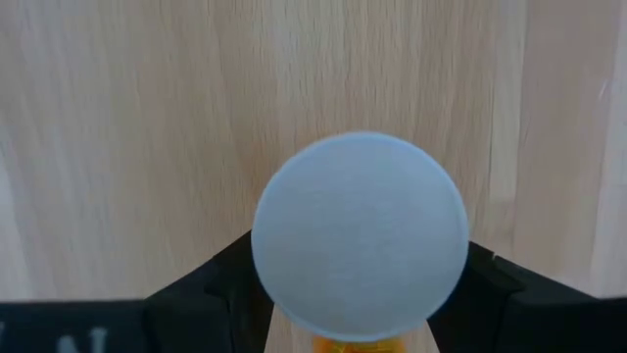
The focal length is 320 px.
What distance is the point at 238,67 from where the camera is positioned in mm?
126

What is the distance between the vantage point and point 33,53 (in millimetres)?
124

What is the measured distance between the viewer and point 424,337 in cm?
15.1

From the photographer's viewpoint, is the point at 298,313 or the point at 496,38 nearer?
the point at 298,313

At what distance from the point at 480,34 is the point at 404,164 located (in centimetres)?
9.2

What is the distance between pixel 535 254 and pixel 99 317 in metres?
0.219

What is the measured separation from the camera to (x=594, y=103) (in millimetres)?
171

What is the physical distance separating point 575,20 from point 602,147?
2.78 inches

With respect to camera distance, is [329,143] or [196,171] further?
[196,171]

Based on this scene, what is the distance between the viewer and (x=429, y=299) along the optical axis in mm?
68

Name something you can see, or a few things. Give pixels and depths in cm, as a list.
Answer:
- orange bottle (360, 235): 6.8 cm

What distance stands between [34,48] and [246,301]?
0.443ft

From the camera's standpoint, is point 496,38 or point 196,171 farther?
point 496,38

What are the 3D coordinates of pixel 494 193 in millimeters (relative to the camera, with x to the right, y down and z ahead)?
(102, 10, 180)

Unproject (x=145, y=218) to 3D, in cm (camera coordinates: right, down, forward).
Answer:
(-7.2, 1.8, 13.6)

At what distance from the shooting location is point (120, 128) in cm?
12.9

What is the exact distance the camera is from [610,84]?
0.170m

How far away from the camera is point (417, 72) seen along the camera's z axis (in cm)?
12.8
